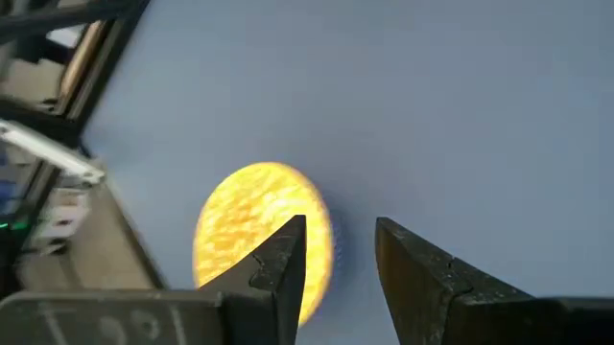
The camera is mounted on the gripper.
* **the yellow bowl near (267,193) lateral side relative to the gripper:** Left.
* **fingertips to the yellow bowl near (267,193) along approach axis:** 0.12m.
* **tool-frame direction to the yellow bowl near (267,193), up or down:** Down.
